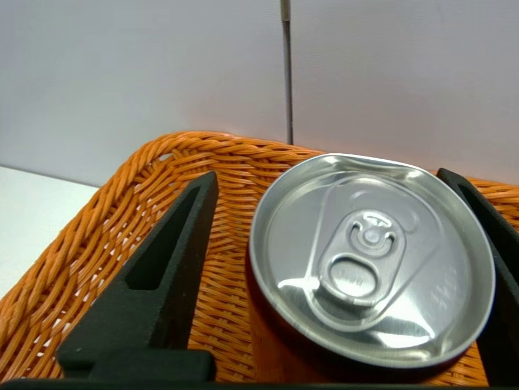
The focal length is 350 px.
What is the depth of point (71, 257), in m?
0.166
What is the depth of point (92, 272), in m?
0.177
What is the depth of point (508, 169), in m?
0.186
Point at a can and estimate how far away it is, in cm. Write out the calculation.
Position in the image: (372, 260)
Opposite edges: (251, 236), (494, 287)
Span in the image = sqrt((494 - 251)^2 + (287 - 236)^2) = 248 px
Actual span: about 5.4 cm
Depth = focal length * actual span / span in the image = 350 * 5.4 / 248 = 7.6 cm
